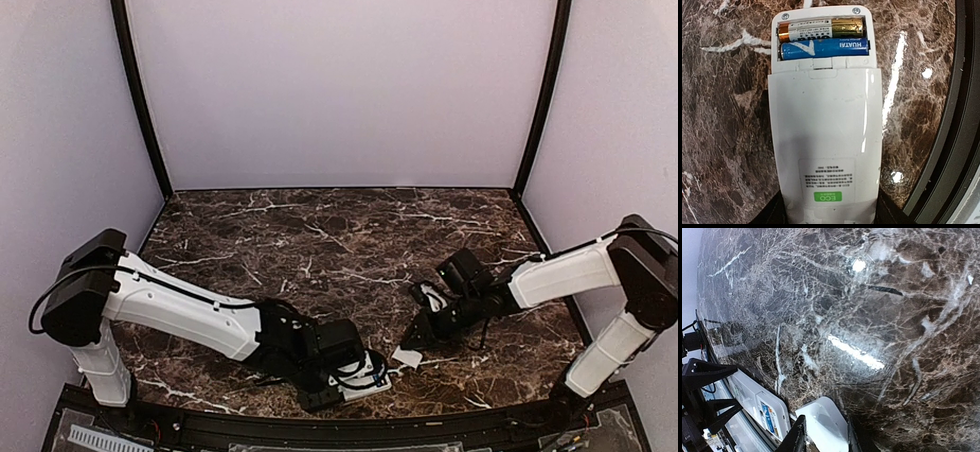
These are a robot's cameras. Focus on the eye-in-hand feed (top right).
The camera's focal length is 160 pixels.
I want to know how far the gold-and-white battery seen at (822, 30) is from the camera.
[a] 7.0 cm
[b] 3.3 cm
[a]

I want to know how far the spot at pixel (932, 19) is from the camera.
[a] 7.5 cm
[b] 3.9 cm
[a]

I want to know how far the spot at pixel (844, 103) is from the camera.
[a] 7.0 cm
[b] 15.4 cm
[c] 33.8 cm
[a]

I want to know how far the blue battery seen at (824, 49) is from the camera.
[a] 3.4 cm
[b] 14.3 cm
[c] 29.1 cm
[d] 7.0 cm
[d]

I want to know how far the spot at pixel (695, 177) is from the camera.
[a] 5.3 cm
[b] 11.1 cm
[b]

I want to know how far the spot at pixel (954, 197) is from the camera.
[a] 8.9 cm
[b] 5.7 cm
[a]

